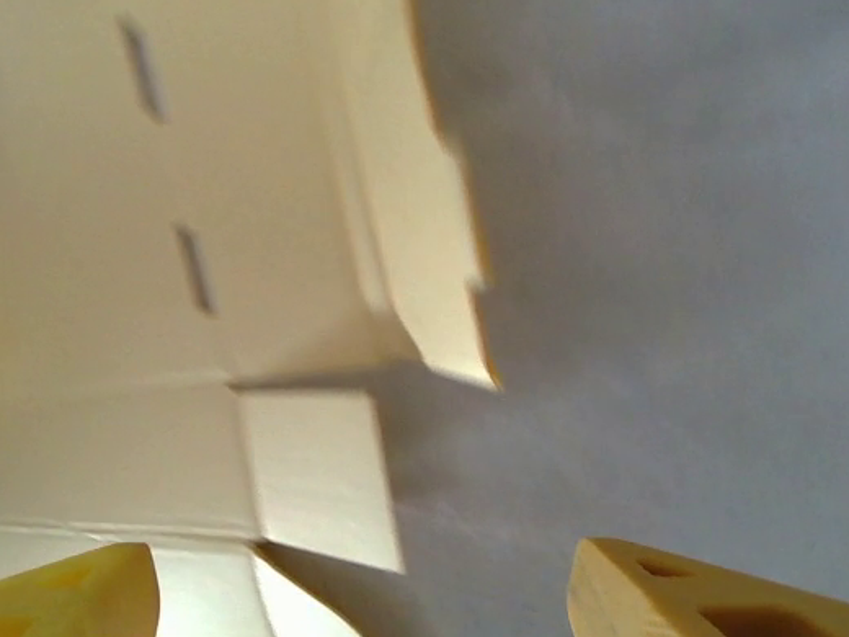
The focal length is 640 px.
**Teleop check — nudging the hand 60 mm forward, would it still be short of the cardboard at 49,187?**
Yes.

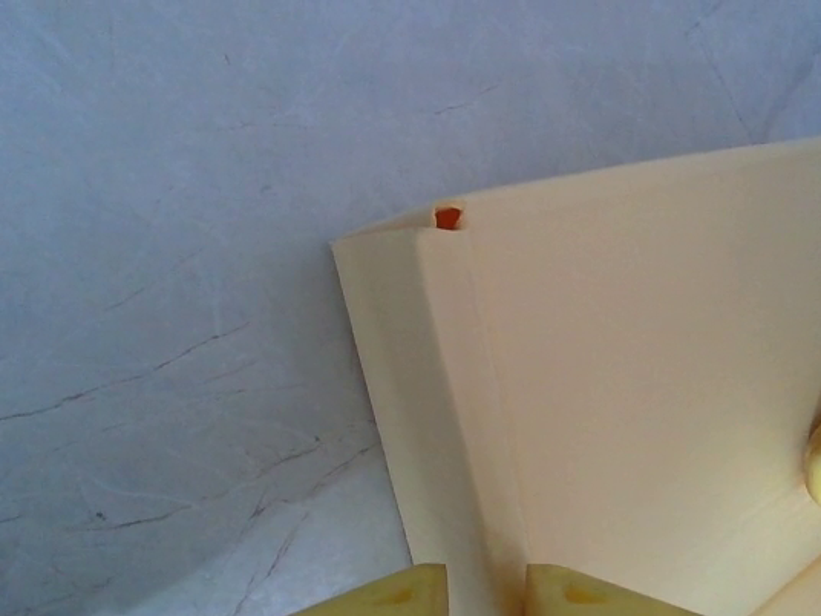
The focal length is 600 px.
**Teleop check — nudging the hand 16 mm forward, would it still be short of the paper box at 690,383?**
Yes.

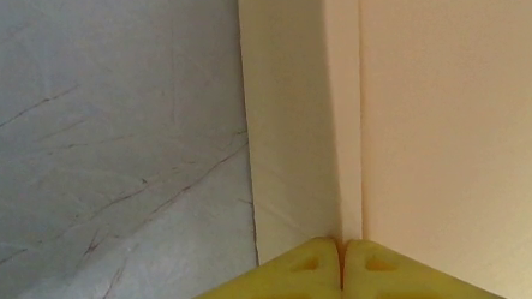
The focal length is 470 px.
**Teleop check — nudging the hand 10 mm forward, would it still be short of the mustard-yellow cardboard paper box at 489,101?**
Yes.

